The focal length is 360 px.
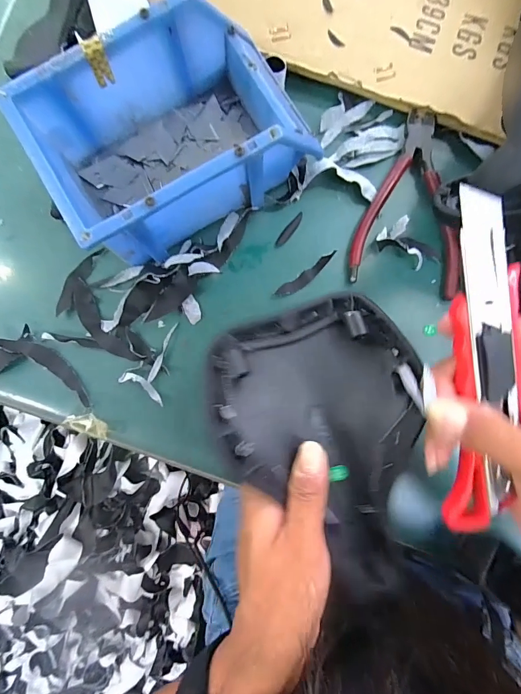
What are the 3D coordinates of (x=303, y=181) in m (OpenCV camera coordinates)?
(0.035, -0.133, 0.290)

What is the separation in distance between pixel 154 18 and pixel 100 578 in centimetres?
94.1

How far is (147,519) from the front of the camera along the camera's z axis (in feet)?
2.812

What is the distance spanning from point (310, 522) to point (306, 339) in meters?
0.110

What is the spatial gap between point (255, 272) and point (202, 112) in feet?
0.451

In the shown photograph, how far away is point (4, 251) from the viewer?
0.994 feet

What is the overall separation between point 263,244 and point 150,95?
5.50 inches

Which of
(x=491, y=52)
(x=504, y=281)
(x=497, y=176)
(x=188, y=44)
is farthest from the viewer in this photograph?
(x=491, y=52)

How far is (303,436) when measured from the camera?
22.6 centimetres

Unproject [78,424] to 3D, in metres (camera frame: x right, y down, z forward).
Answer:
(-0.140, 0.060, 0.282)

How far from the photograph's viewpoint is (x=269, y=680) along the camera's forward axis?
17.2cm

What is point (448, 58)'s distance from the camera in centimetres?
28.8

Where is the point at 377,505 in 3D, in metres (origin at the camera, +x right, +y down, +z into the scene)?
(0.076, 0.103, 0.227)

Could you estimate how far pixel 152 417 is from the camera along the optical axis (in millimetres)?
283

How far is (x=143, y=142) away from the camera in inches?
11.75

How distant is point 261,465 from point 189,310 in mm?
140

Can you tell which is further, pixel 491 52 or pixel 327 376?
pixel 491 52

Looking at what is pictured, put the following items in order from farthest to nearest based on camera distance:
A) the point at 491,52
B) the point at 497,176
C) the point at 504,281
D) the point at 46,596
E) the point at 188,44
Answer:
the point at 46,596
the point at 491,52
the point at 188,44
the point at 497,176
the point at 504,281

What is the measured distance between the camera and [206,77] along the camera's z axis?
0.952ft

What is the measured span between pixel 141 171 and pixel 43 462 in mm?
838

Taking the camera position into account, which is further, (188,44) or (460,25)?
(460,25)

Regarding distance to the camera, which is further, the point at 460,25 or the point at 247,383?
the point at 460,25

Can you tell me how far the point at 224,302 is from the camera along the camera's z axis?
11.45 inches
